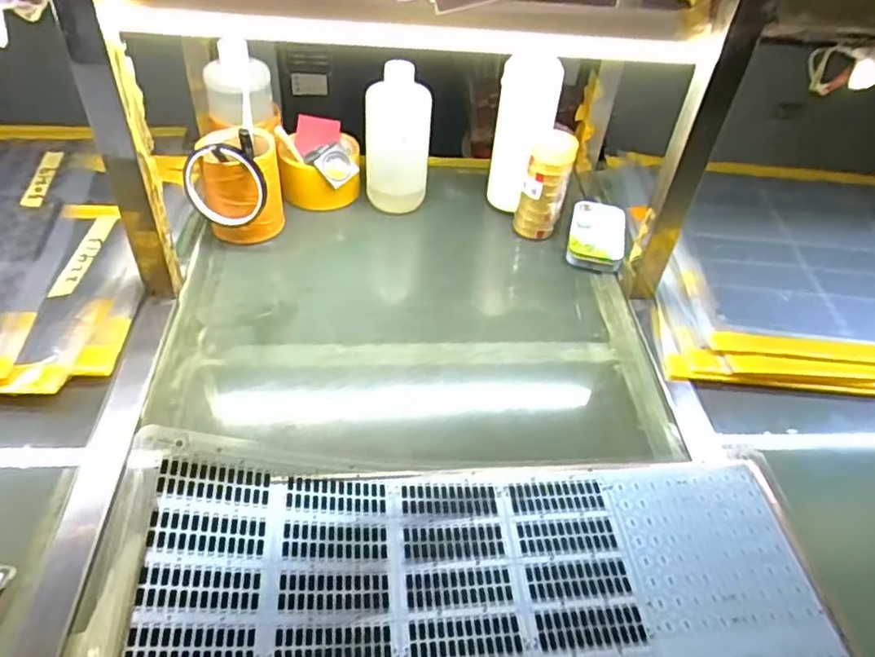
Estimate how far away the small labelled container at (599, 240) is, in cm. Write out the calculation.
Endpoints: (594, 201), (594, 271)
Real size ≈ 8.2 cm
Size in pixels = 271 - 201 = 70 px
Focal length ≈ 640 px
Depth = focal length · real size / size in pixels = 640 · 8.2 / 70 = 75.0 cm
